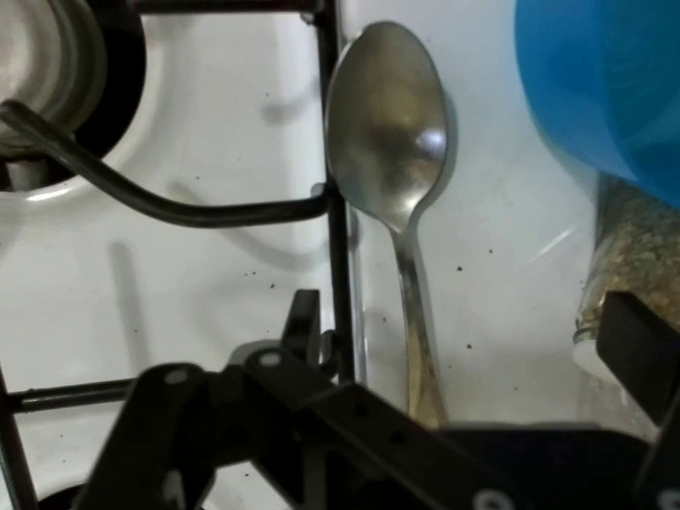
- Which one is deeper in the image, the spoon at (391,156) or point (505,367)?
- point (505,367)
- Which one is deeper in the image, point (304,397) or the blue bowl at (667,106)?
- the blue bowl at (667,106)
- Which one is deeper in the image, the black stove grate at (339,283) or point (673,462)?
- the black stove grate at (339,283)
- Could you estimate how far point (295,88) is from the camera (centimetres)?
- 19.7 cm
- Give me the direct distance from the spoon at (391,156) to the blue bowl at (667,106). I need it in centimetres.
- 11.9 cm
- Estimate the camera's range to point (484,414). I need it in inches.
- 8.8 in
